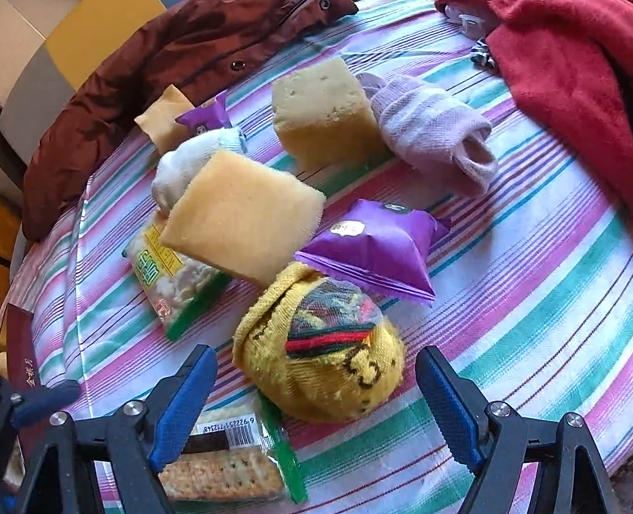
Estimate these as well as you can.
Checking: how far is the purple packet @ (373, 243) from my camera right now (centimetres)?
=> ~11.0 centimetres
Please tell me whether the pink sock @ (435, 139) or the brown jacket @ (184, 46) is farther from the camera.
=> The brown jacket
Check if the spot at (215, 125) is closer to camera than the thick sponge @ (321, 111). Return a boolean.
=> False
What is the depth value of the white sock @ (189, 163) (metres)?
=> ~0.177 metres
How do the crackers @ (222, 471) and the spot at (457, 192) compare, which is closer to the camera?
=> The crackers @ (222, 471)
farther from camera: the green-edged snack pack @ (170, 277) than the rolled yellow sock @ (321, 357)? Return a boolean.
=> True
